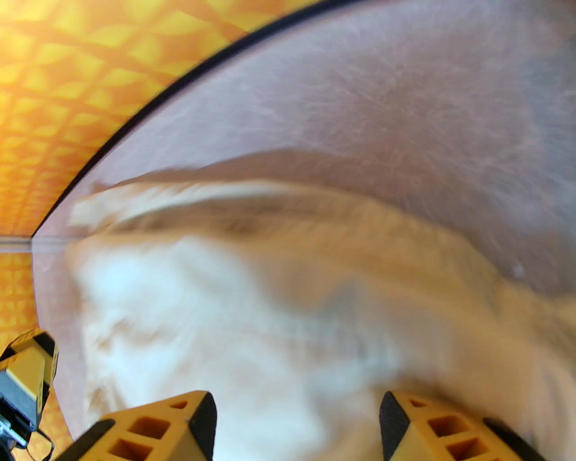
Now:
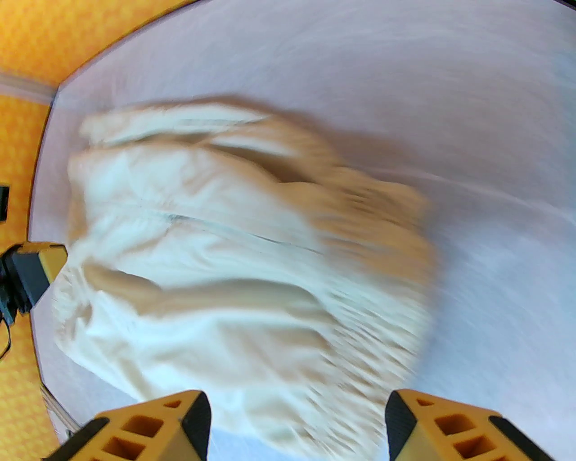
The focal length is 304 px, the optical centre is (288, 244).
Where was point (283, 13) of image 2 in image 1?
[139, 196]
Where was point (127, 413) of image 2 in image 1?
on the gripper
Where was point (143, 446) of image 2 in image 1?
on the gripper
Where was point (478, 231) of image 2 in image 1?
out of view
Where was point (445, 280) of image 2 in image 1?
out of view
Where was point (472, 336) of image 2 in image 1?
out of view
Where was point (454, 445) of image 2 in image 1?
on the gripper
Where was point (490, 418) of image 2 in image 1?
on the gripper
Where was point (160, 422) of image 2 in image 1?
on the gripper
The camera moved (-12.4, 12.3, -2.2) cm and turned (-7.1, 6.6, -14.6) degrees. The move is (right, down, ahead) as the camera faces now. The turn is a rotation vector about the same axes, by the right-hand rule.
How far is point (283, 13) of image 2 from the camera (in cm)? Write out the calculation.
Same point in image 1: (139, 196)
Lens distortion: too large to triangulate
Depth by eye ≈ 22.1 cm
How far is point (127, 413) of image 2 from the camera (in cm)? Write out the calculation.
Same point in image 1: it moves with the camera, so can't triangulate
Depth by eye ≈ 6.5 cm
